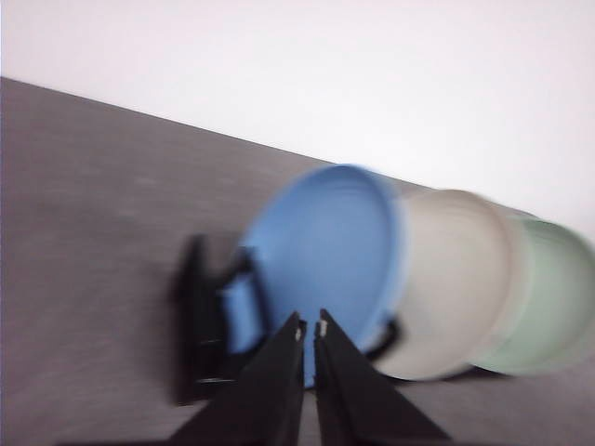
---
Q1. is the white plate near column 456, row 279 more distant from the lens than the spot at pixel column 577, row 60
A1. No

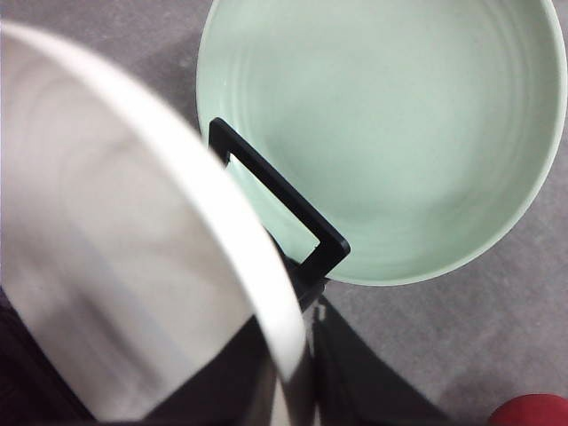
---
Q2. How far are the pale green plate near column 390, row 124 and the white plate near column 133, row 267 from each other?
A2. 0.157 m

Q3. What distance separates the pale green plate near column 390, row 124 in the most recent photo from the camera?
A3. 0.233 m

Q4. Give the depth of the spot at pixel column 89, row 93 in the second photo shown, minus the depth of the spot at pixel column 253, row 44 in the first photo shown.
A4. -0.517 m

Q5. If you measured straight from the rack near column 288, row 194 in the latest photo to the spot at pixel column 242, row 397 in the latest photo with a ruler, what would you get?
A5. 0.153 m

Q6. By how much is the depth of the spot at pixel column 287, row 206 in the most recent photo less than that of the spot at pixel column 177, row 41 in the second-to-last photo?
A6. 0.399 m

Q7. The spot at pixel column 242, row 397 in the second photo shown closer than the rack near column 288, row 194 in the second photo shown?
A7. Yes

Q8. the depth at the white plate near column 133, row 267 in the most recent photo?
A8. 0.168 m

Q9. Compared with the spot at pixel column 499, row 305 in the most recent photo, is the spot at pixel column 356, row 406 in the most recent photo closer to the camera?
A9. Yes

